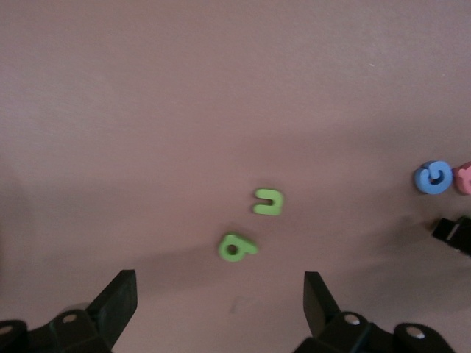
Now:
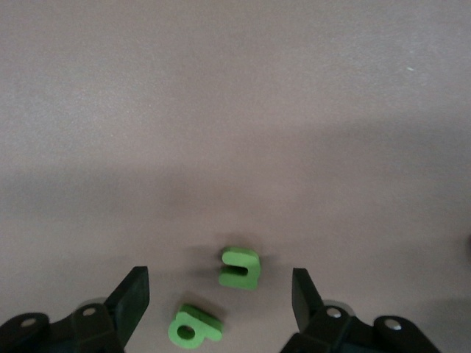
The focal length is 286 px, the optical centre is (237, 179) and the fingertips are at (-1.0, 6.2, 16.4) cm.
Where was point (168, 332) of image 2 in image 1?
[219, 251]
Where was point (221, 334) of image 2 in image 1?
[257, 249]
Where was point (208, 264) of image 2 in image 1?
[244, 201]
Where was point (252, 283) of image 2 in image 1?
[277, 211]
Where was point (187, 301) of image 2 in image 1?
[230, 229]
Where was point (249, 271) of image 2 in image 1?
[275, 202]
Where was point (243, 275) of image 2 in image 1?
[271, 205]
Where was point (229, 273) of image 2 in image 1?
[261, 204]
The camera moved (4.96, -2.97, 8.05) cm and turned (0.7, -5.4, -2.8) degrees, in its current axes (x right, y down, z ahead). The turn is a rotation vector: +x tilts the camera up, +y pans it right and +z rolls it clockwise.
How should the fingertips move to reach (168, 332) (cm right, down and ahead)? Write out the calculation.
Match in image 1: (219, 251)
Lens distortion: small
Without the rotation = (219, 251) rotated by (-0.7, 5.4, 2.8) degrees = (242, 254)
Parallax in y = 254 − 332 = -78 px
Pixels from centre = 254 − 179 = 75 px
Depth = (focal length × move down − pixels from centre × move ahead) / parallax = (286 × (-2.97) − 75 × 8.05) / (-78) = (-849.42 − 603.75) / (-78) = -1453.17 / (-78) = 18.6 cm
Right of the camera = (x − centre x) × depth / focal length = (168 − 237) × 18.6 / 286 = -4.5 cm
Down from the camera = (y − centre y) × depth / focal length = (332 − 179) × 18.6 / 286 = 10.0 cm
Offset = (right, down, depth) − fingertips = (-4.5, 10.0, 18.6) − (-1.0, 6.2, 16.4) = (-3.5, 3.8, 2.2) cm
Would closing now pinch that exact spot? no
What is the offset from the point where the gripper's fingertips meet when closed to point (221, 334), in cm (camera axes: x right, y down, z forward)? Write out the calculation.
Match in image 1: (257, 249)
Lens distortion: small
Without the rotation = (257, 249) rotated by (-0.7, 5.4, 2.8) degrees = (281, 255)
Parallax in y = 255 − 334 = -79 px
Pixels from centre = 255 − 179 = 76 px
Depth = (focal length × move down − pixels from centre × move ahead) / parallax = (286 × (-2.97) − 76 × 8.05) / (-79) = (-849.42 − 611.8) / (-79) = -1461.22 / (-79) = 18.5 cm
Right of the camera = (x − centre x) × depth / focal length = (221 − 237) × 18.5 / 286 = -1.0 cm
Down from the camera = (y − centre y) × depth / focal length = (334 − 179) × 18.5 / 286 = 10.0 cm
Offset = (right, down, depth) − fingertips = (-1.0, 10.0, 18.5) − (-1.0, 6.2, 16.4) = (0.0, 3.8, 2.1) cm
Would closing now pinch that exact spot? no
